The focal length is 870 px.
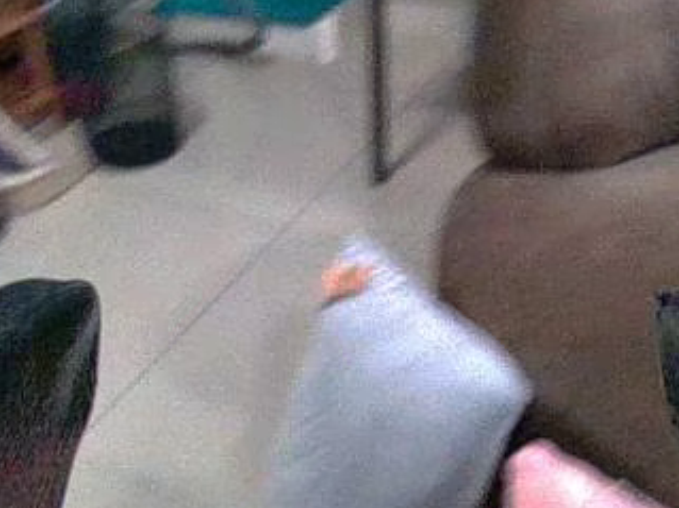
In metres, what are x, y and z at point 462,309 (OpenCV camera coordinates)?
(0.108, 0.049, 0.761)

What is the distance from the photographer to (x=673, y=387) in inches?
4.13

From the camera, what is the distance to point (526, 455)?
0.634m

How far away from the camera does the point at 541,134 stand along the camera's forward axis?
33.89 inches

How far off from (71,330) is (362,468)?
2.033 feet

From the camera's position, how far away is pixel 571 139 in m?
0.865

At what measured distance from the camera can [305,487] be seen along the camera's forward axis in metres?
0.741

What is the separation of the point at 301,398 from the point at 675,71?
1.642ft

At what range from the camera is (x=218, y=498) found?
3.294ft

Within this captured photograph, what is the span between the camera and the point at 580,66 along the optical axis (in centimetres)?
83.8

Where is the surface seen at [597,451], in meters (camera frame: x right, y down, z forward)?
(0.186, 0.143, 0.633)

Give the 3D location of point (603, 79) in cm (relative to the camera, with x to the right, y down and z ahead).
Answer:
(25.8, -17.1, 85.0)

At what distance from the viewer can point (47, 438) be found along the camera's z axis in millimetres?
86

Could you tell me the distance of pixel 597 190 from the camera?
83.6cm
